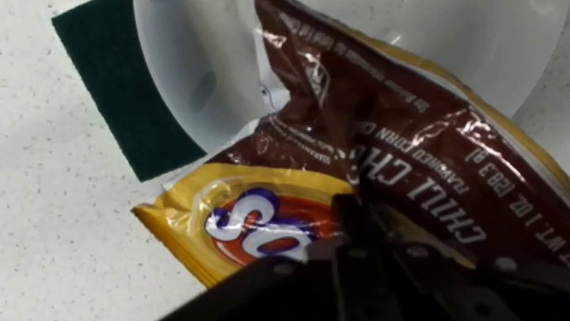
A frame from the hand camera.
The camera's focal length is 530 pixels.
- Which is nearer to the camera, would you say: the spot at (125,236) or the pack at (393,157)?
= pack at (393,157)
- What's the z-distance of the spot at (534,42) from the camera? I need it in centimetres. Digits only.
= 30
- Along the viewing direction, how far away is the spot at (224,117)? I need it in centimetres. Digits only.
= 30
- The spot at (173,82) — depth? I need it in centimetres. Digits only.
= 25
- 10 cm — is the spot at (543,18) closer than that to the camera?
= nope
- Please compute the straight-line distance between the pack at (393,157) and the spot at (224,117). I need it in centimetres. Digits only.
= 16
